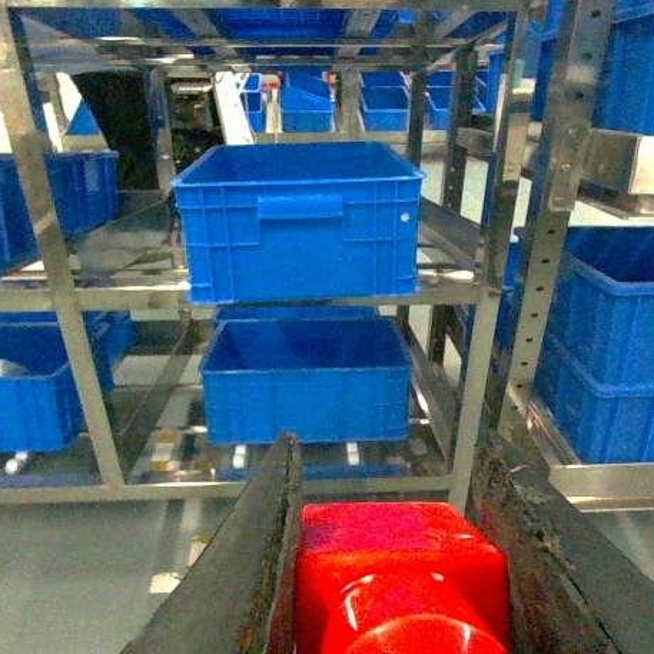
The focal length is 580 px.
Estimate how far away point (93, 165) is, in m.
1.34
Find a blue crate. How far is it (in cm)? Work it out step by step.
Pixel: (288, 221)
Edge pixels: (184, 226), (417, 217)
Size in the image = sqrt((417 - 184)^2 + (226 - 217)^2) = 233 px
Real size ≈ 30.2 cm
Distance = focal length * real size / size in the image = 580 * 30.2 / 233 = 75.2 cm
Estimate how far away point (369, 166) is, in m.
1.10
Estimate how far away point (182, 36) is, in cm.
92.0
